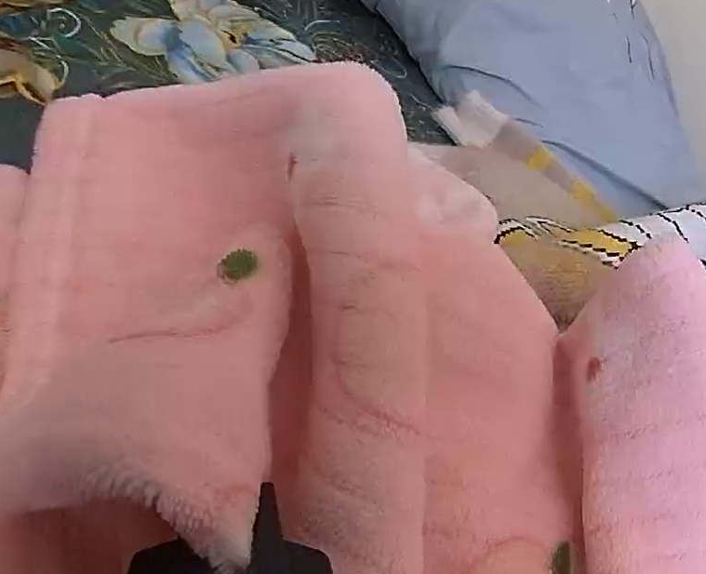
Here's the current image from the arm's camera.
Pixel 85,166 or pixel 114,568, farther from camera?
Probably pixel 85,166.

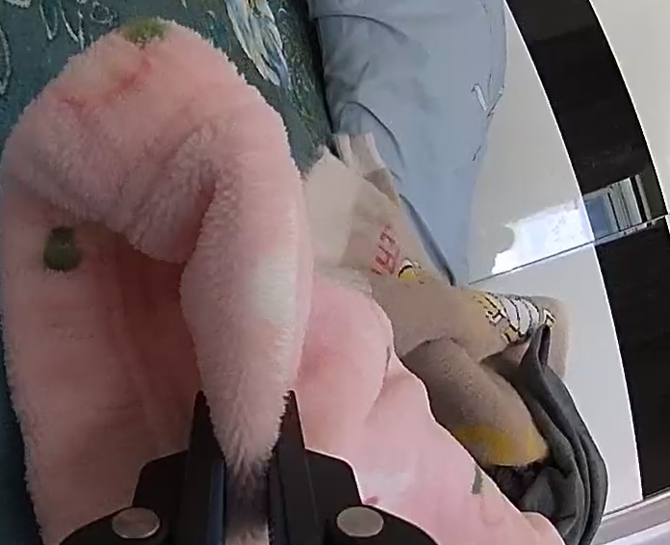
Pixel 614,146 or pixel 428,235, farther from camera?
Probably pixel 614,146.

